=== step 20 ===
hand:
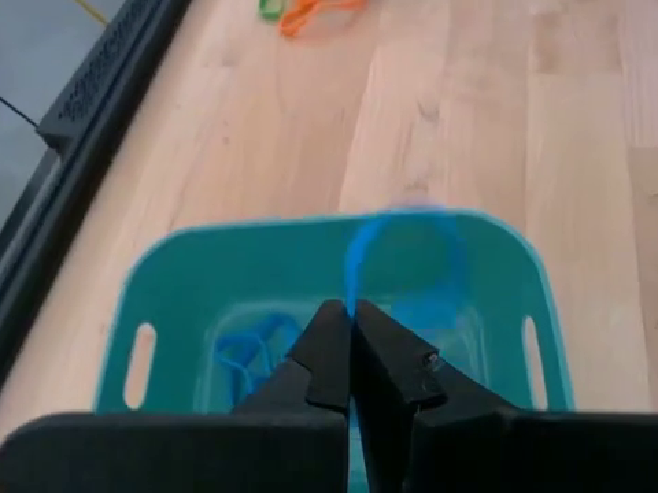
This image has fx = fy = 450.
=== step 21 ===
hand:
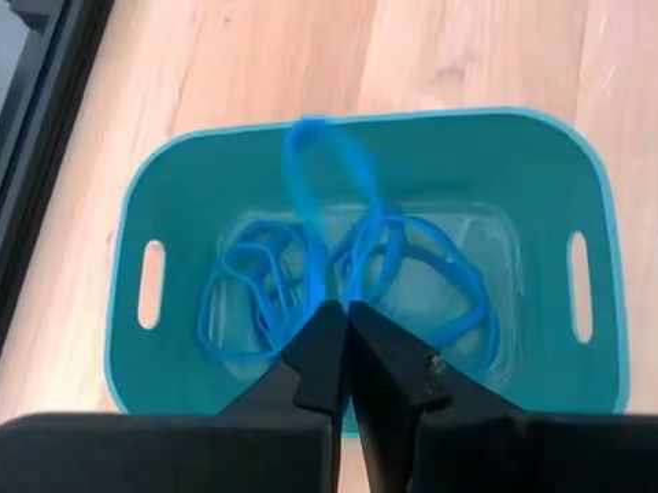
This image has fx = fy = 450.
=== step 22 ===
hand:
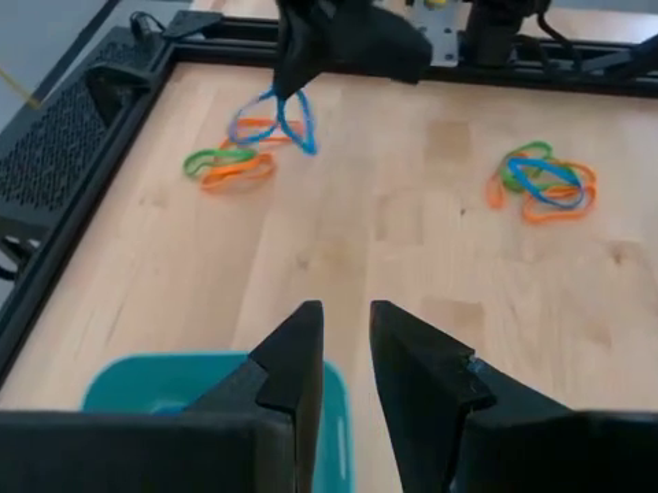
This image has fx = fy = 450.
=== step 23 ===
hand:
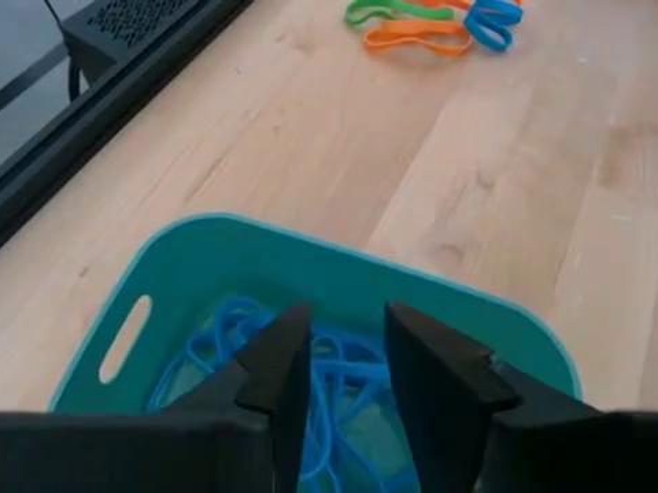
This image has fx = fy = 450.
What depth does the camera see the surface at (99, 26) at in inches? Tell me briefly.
It's 27.5 in away.
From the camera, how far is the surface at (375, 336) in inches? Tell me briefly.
About 7.4 in.
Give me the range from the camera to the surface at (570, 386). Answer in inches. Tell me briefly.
The surface at (570, 386) sits about 5.7 in away.
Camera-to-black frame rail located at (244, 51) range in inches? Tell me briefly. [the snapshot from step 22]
Approximately 20.3 in.
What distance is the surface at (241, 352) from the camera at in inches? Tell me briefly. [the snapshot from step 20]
7.9 in or so.
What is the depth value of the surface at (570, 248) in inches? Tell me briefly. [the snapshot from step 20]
Maybe 8.3 in.
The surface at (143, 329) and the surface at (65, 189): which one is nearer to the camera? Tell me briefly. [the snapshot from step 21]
It's the surface at (143, 329).
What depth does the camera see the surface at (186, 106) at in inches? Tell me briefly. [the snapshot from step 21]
Looks like 9.1 in.
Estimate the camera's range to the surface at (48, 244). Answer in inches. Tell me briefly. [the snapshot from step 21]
Maybe 9.0 in.
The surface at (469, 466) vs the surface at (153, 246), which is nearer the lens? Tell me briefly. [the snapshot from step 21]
Pretty sure it's the surface at (469, 466).
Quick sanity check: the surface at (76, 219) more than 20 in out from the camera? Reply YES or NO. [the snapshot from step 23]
NO.
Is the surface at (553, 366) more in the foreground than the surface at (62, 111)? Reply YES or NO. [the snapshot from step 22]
YES.
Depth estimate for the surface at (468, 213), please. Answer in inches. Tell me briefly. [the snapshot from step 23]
About 9.7 in from the camera.
